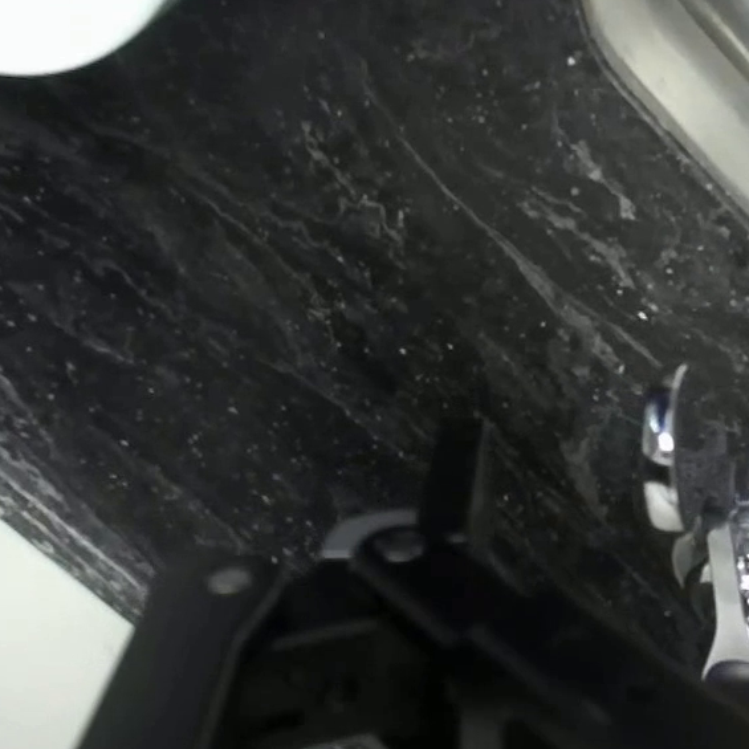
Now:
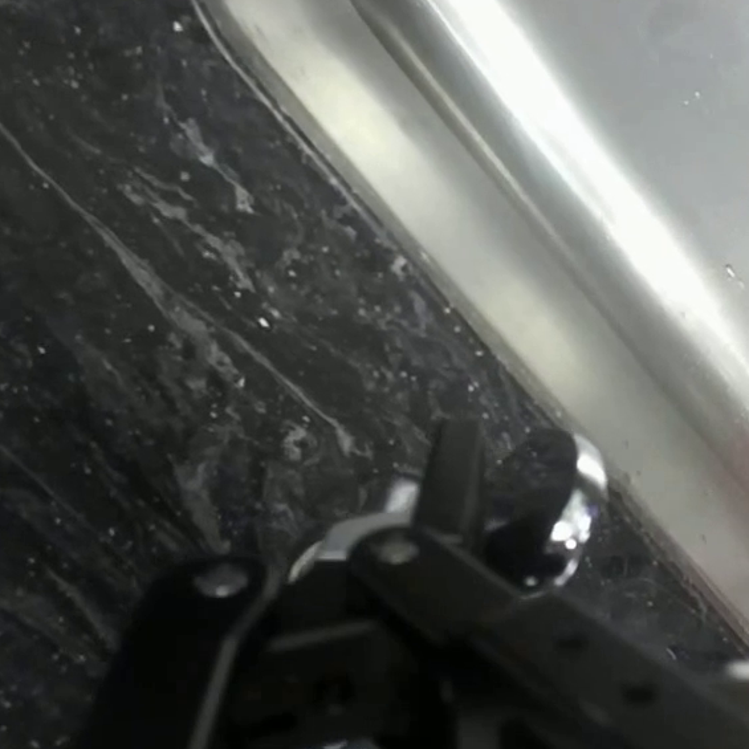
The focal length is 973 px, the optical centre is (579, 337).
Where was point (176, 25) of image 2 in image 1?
[570, 60]
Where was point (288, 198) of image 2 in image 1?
[667, 204]
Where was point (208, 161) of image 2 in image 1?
[596, 176]
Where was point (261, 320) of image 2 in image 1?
[641, 313]
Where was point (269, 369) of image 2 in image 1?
[647, 356]
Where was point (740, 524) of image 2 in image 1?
out of view
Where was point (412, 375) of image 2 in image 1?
out of view
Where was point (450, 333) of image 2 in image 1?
out of view
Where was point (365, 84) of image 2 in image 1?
[704, 79]
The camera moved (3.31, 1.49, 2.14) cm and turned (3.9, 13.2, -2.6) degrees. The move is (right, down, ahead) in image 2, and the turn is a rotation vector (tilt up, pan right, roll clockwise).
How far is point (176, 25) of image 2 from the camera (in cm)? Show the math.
Same point in image 1: (570, 60)
Lens distortion: small
With the camera's turn undone = (570, 60) rotated by (-3.9, -13.2, 2.6) degrees = (355, 119)
Shift in x = 355 − 176 = 179 px
Pixels from centre = 355 − 579 = -224 px
Depth = (focal length × move right − pixels from centre × move ahead) ÷ shift = (973 × 3.31 − (-224) × 2.14) ÷ 179 = (3220.63 − (-479.36)) ÷ 179 = 3699.99 ÷ 179 = 20.7 cm
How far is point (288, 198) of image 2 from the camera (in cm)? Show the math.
Same point in image 1: (667, 204)
Lens distortion: small
With the camera's turn undone = (667, 204) rotated by (-3.9, -13.2, 2.6) degrees = (446, 270)
Shift in x = 446 − 288 = 158 px
Pixels from centre = 446 − 579 = -133 px
Depth = (focal length × move right − pixels from centre × move ahead) ÷ shift = (973 × 3.31 − (-133) × 2.14) ÷ 158 = (3220.63 − (-284.62)) ÷ 158 = 3505.25 ÷ 158 = 22.2 cm
